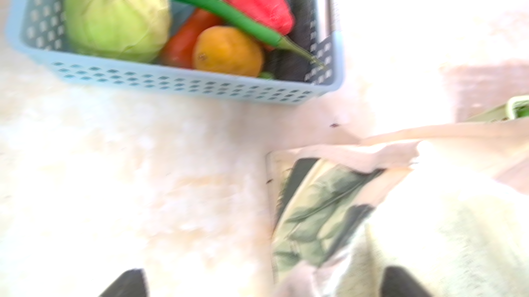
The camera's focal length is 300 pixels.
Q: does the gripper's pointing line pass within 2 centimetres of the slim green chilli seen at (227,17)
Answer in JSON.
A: {"value": false}
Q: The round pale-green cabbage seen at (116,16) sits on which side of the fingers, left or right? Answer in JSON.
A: {"value": "left"}
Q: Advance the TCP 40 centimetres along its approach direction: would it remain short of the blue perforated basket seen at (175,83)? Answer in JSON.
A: {"value": false}
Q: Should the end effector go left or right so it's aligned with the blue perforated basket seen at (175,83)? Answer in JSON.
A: {"value": "left"}
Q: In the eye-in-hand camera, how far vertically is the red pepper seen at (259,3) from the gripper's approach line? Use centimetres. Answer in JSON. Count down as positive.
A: {"down_cm": -4.5}
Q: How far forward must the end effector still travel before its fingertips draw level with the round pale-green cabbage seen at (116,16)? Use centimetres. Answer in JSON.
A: {"value_cm": 20.7}
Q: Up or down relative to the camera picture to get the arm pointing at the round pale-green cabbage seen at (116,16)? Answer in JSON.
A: {"value": "up"}
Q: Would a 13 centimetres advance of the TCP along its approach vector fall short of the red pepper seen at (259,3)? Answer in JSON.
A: {"value": true}
